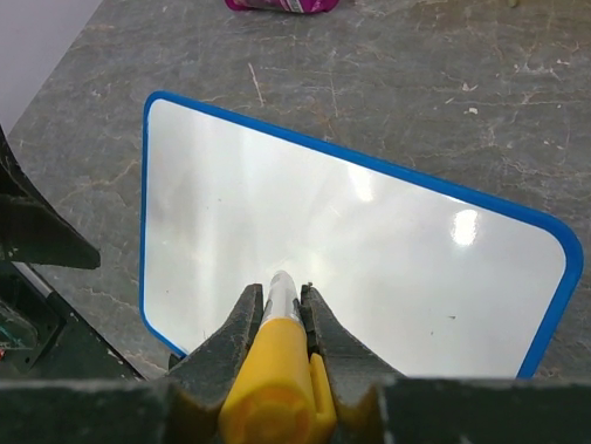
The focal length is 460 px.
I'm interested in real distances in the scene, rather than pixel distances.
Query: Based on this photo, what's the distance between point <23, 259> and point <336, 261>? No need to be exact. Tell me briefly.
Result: About 216 mm, straight-line.
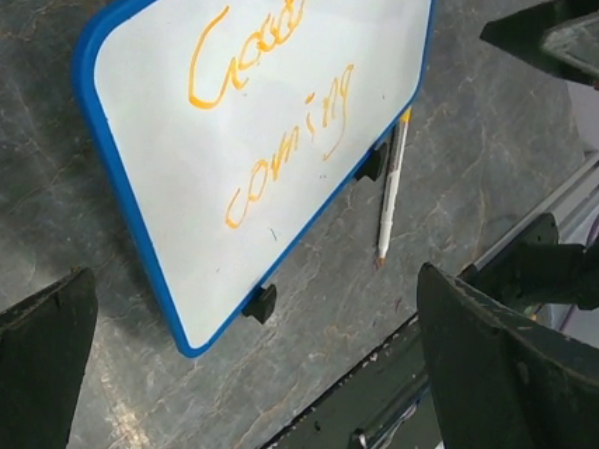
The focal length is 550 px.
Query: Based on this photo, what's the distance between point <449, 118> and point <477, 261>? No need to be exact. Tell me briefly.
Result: About 148 mm, straight-line.
